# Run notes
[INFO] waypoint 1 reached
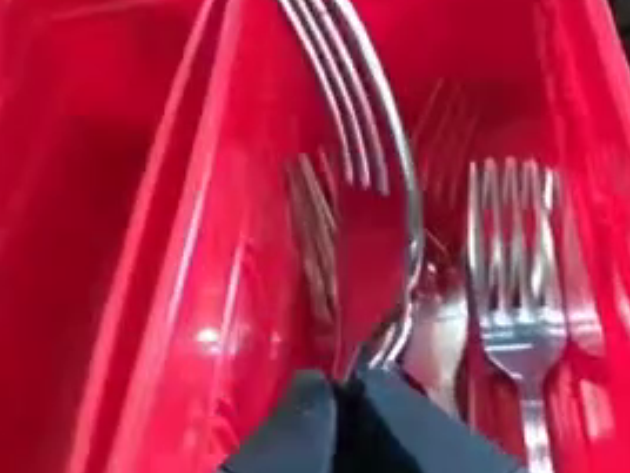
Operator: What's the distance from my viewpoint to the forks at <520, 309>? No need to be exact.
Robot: It's roughly 0.22 m from the lens.
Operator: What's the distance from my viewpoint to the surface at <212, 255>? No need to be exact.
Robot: Roughly 0.17 m.
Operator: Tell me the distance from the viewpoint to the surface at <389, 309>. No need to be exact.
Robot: It's roughly 0.24 m from the lens.
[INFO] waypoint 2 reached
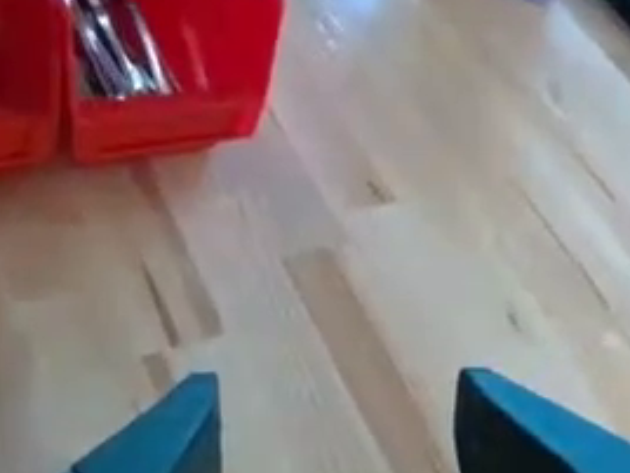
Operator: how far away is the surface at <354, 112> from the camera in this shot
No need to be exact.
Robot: Maybe 0.49 m.
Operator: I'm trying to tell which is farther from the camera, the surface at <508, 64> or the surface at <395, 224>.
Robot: The surface at <508, 64> is the more distant one.
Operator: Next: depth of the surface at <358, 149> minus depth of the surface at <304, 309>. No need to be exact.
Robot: 0.09 m behind.
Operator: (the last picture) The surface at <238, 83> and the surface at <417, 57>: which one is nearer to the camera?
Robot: Should be the surface at <238, 83>.
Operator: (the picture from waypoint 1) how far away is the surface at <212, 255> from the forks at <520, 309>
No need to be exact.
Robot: Roughly 0.10 m.
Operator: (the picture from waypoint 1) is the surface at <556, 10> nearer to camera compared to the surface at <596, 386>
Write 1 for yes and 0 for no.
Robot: 0
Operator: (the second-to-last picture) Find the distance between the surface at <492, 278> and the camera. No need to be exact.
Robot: The camera is 0.23 m from the surface at <492, 278>.
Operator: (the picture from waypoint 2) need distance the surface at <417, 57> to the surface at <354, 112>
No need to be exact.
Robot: About 0.09 m apart.
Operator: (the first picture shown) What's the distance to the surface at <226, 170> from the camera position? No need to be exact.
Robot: About 0.19 m.
